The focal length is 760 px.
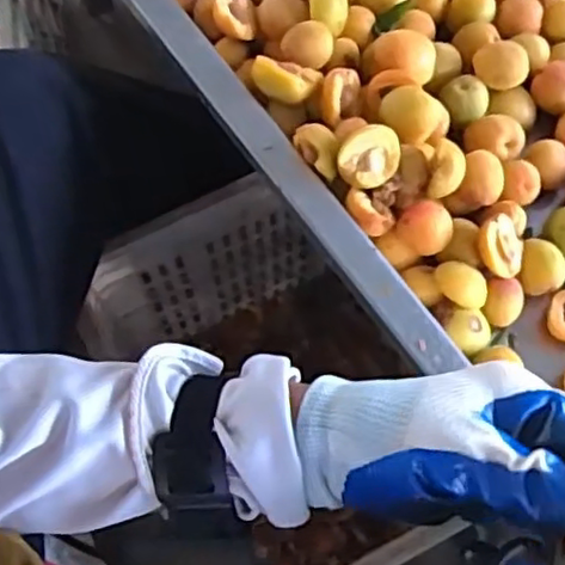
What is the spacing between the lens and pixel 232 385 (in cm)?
37.2

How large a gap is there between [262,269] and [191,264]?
102 mm

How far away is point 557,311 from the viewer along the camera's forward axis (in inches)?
19.97

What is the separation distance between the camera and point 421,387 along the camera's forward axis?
1.121 ft

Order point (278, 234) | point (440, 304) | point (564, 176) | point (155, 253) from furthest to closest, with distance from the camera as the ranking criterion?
1. point (278, 234)
2. point (155, 253)
3. point (564, 176)
4. point (440, 304)

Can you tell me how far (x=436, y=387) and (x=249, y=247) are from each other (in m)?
0.477

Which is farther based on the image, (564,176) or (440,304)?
(564,176)

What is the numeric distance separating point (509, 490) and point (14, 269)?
0.400 metres

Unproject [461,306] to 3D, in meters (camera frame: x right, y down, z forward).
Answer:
(0.115, 0.016, 0.485)

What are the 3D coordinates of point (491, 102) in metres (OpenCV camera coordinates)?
(0.154, -0.132, 0.566)

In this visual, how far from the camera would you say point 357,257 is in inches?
19.11

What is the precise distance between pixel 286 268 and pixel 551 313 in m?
0.410

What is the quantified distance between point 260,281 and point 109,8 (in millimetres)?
533

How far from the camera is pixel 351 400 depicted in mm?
347

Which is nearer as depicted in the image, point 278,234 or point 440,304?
point 440,304

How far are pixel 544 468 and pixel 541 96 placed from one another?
35.6 centimetres

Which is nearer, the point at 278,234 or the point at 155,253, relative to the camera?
the point at 155,253

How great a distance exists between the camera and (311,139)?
1.654ft

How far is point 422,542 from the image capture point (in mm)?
573

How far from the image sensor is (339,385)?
1.176 feet

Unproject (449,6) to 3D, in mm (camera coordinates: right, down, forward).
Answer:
(130, -214, 599)

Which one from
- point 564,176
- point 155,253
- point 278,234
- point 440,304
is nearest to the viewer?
point 440,304

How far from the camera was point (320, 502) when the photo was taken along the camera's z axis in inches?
14.38
